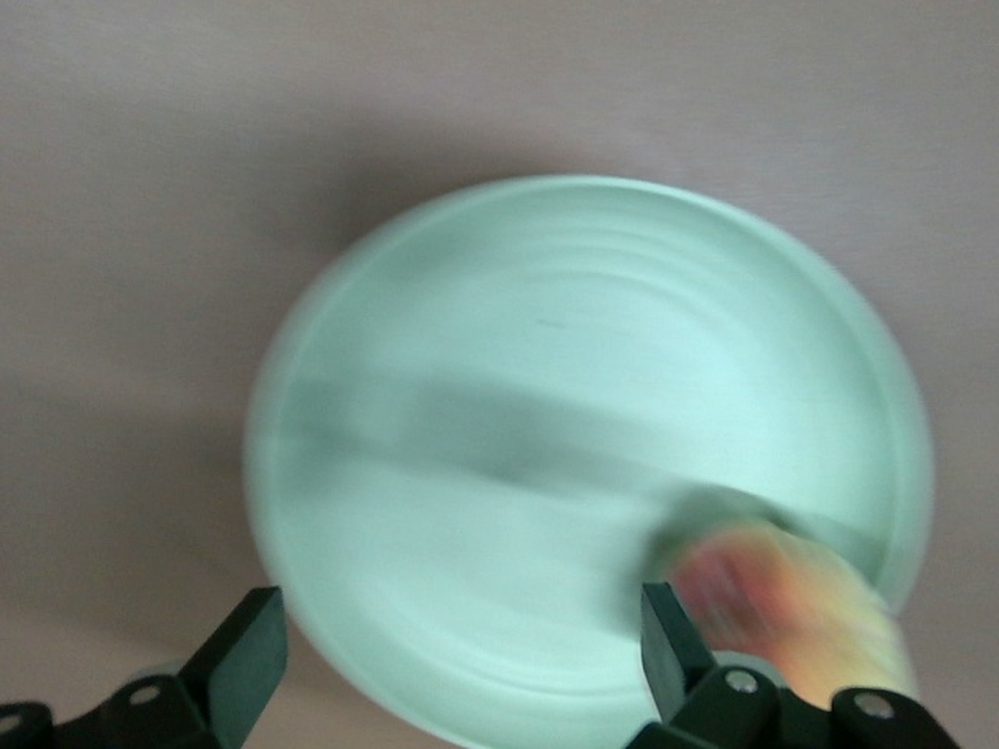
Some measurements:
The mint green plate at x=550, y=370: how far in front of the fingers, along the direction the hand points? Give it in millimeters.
Approximately 52 millimeters.
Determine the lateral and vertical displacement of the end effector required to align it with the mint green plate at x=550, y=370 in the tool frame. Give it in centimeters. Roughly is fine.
Right 3 centimeters, up 6 centimeters.
